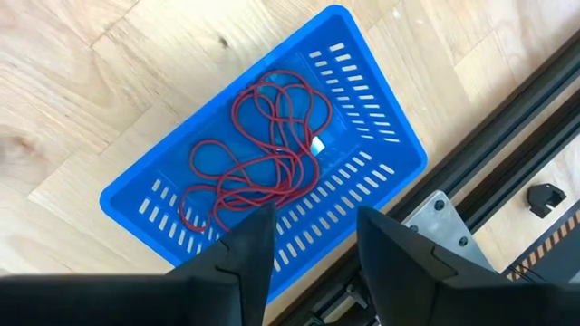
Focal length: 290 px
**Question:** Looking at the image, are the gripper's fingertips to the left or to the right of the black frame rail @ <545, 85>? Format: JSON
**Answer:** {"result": "left"}

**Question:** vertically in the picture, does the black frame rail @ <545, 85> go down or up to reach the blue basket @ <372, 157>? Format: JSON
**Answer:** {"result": "down"}

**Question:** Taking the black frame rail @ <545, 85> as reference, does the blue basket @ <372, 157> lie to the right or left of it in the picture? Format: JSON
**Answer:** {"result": "left"}

